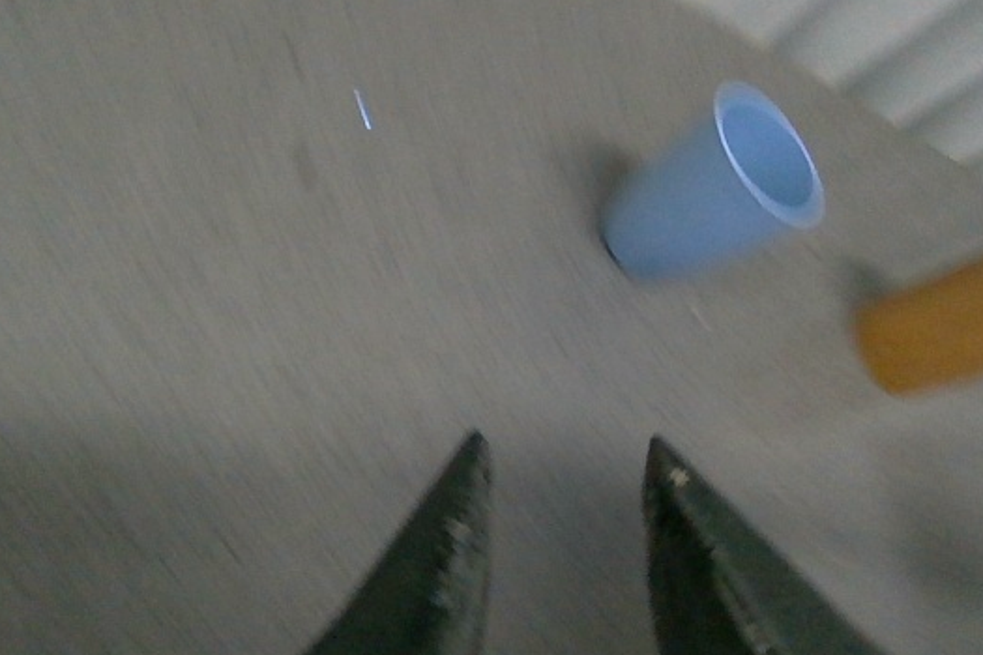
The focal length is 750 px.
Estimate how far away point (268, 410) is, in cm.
28.6
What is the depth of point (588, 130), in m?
0.484
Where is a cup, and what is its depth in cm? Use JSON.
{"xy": [736, 186], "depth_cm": 36.4}
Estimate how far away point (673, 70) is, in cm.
58.2
